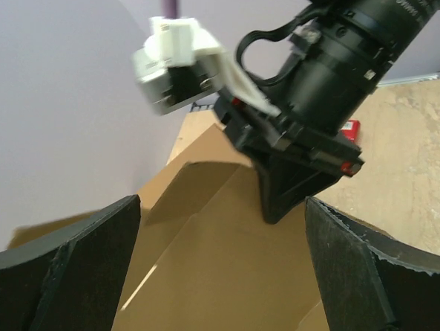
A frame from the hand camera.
Counting only the direction the gripper points, the sheet at (210, 270) is ahead of the jaw tips by 0.005 m.
For alignment with the sheet at (210, 270), the direction of travel is left.
